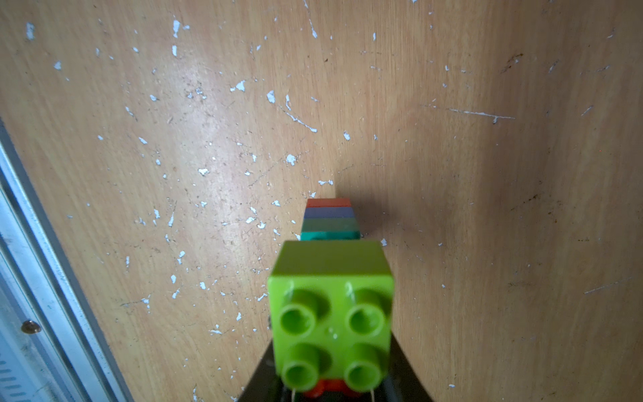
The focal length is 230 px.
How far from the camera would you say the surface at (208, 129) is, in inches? 7.6 in.
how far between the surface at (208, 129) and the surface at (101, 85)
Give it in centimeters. 8.8 cm.
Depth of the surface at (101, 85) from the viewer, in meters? 0.183 m.
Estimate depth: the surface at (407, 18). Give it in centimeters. 17.4 cm.
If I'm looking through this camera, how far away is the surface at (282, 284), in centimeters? 5.5 cm.
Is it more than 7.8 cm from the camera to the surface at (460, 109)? Yes.
